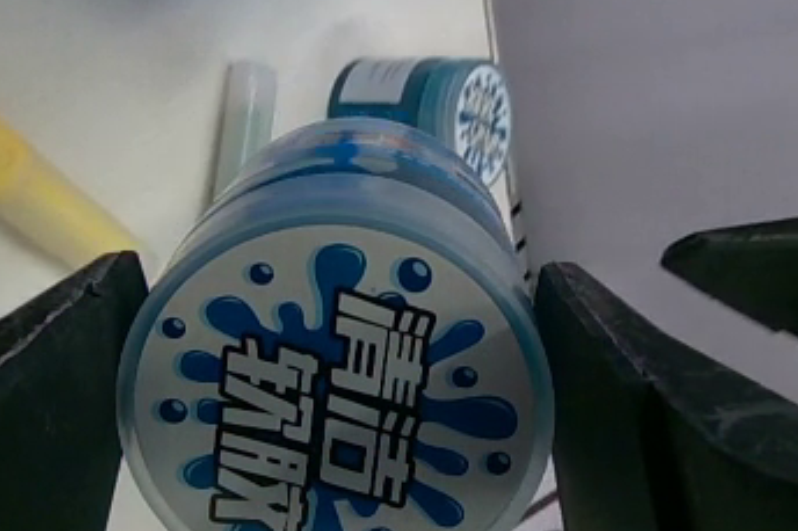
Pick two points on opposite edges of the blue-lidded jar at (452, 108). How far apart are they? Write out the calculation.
Physical span ≈ 8.6 cm
Edges: (350, 64), (510, 134)
Span in the image = √((510 − 350)² + (134 − 64)²) = 175 px
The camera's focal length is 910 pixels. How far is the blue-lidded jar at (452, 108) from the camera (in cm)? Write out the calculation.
Depth = focal length × physical span ÷ span in the image = 910 × 8.6 ÷ 175 = 44.7 cm
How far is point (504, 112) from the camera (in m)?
0.459
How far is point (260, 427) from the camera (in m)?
0.134
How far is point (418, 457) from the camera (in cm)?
13.3
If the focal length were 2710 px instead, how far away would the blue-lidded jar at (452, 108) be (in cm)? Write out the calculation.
Depth = focal length × physical span ÷ span in the image = 2710 × 8.6 ÷ 175 = 133.2 cm
